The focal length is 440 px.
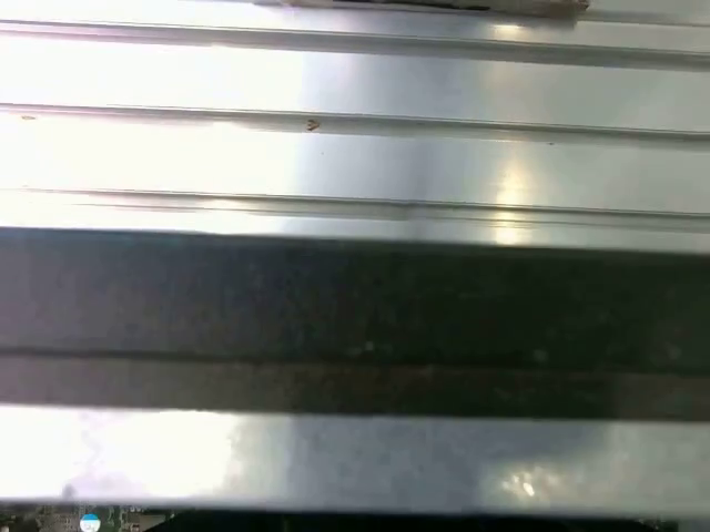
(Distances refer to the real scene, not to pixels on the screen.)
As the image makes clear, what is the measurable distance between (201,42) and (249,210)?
0.084 meters

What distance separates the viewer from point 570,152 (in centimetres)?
21.0

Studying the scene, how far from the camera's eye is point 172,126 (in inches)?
8.11

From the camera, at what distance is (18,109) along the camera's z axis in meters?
0.204

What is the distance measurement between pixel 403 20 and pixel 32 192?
0.192 metres

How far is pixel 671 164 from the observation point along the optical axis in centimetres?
21.1

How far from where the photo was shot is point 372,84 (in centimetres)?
20.9

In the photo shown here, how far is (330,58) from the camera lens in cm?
20.9

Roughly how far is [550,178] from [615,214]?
1.44 inches

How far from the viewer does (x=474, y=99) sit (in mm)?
209

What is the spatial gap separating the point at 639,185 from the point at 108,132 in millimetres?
255

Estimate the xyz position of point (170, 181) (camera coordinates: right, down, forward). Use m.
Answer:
(-0.085, -0.042, 0.205)

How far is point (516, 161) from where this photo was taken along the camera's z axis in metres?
0.210

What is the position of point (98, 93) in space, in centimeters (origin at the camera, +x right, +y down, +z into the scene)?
(-12.0, -8.4, 20.5)

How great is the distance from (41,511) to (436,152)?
8.89 inches

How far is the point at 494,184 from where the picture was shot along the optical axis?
0.688 feet

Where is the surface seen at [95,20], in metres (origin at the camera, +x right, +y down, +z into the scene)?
(-0.122, -0.119, 0.207)
